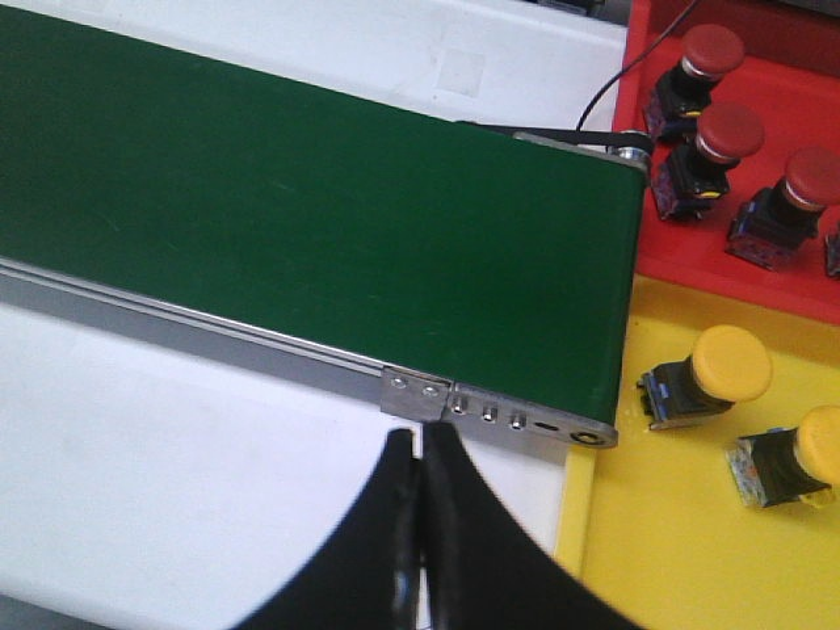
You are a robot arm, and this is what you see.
In the camera's view, which way, right or left, should the red button at (713, 49) be pushed to move it toward the gripper?
left
Should a person facing the camera turn right to look at the red button at (713, 49)?
no
